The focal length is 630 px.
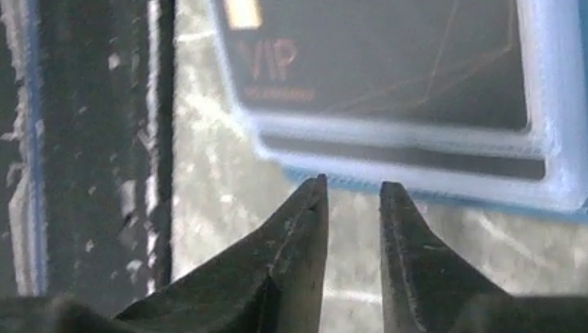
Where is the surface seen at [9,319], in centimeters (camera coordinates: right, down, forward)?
(-1.5, 0.8, 3.6)

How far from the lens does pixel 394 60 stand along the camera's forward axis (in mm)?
136

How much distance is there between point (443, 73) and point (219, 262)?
0.063 metres

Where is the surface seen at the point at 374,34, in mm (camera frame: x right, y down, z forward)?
(18, -29, 137)

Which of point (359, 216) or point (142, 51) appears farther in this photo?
point (142, 51)

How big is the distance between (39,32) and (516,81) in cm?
19.8

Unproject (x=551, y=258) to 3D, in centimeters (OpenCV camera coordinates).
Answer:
(7.1, 2.5, 16.8)

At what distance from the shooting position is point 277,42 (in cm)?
15.9

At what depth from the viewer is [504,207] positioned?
17.1cm

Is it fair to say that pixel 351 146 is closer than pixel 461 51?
No

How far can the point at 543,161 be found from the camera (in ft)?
0.406

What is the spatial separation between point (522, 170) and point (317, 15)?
0.191 feet

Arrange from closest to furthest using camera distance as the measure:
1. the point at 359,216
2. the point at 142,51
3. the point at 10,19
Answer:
1. the point at 359,216
2. the point at 142,51
3. the point at 10,19

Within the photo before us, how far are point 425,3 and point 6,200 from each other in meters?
0.221

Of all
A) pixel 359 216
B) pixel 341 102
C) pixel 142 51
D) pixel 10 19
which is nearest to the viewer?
pixel 341 102

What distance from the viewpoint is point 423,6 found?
0.124 meters

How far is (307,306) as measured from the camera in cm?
11.0

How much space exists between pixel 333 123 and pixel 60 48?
0.139 meters

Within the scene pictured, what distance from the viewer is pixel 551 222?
6.51 inches

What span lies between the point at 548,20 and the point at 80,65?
186 millimetres

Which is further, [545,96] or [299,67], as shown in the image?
[299,67]

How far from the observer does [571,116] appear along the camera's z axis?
126mm

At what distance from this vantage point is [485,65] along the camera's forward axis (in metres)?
0.121
